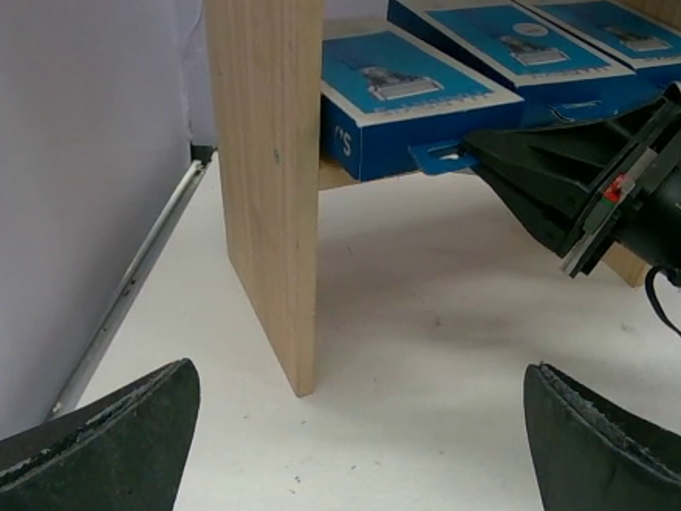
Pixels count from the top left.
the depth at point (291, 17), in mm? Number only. 318
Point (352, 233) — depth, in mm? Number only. 680
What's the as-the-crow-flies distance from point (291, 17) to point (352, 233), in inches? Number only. 14.8
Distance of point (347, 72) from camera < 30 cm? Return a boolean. False
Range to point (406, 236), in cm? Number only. 67.9
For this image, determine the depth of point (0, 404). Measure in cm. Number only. 45.9
